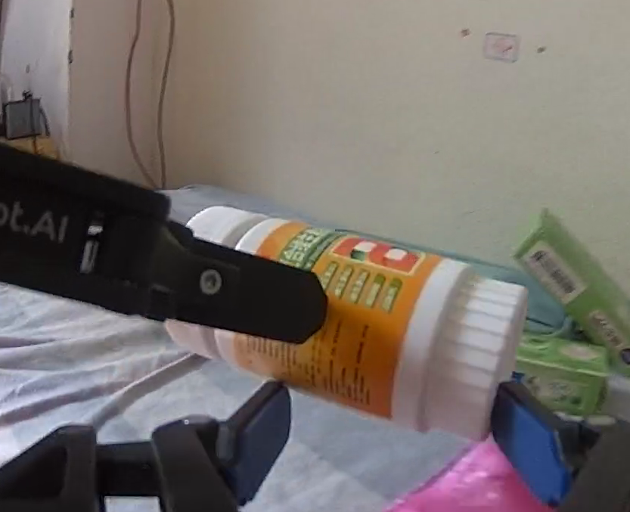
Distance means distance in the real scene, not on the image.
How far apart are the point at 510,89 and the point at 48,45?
71.2 cm

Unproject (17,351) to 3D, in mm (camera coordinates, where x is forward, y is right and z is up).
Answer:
(340, -203, -62)

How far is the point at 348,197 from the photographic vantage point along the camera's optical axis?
2.078 feet

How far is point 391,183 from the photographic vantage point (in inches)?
23.19

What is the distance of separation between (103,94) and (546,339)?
0.72m

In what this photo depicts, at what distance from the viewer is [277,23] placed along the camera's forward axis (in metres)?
0.65

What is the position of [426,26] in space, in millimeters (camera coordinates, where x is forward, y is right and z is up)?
(519, 105, 227)

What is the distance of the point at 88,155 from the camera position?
31.94 inches

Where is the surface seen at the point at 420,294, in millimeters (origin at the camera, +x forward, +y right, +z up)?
(136, 25, -9)

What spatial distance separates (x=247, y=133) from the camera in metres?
0.72

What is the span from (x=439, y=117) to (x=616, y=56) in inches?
7.28

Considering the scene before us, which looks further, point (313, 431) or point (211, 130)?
point (211, 130)

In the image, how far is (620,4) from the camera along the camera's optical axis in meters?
0.39

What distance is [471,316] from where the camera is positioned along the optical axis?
0.13m

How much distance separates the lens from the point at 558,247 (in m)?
0.36

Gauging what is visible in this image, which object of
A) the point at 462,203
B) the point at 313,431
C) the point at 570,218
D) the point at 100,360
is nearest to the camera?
the point at 313,431

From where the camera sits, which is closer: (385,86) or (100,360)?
(100,360)

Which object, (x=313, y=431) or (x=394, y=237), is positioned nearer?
(x=313, y=431)

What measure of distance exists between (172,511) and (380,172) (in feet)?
1.80

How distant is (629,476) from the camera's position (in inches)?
2.70

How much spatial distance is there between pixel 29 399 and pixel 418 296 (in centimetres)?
26.3

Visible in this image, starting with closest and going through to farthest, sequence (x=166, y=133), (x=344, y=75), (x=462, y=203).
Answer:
(x=462, y=203)
(x=344, y=75)
(x=166, y=133)

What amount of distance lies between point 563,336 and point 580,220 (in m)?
0.14
